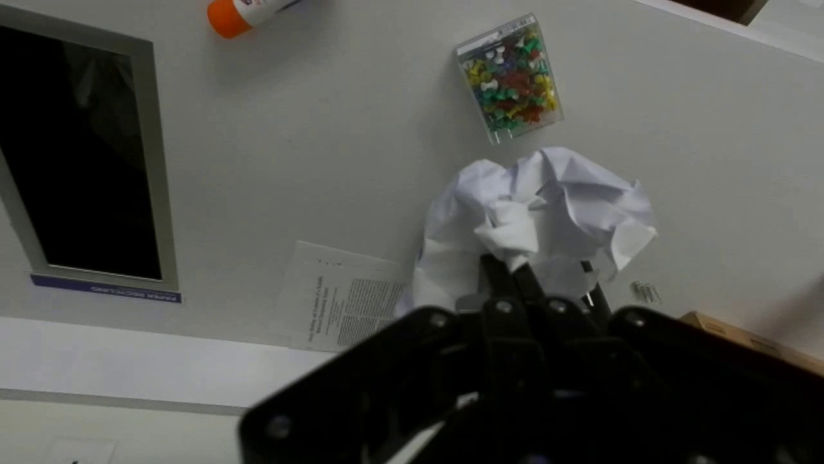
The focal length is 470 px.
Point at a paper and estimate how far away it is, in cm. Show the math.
Pixel: (550, 213)
Endpoints: (424, 236), (651, 214)
Apparent size = √((651 − 424)² + (236 − 214)²) = 228 px
True size ≈ 8.1 cm
Depth = focal length × true size / apparent size = 470 × 8.1 / 228 = 16.7 cm
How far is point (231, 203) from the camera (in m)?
0.51
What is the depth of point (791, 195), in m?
0.53
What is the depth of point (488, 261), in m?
0.16
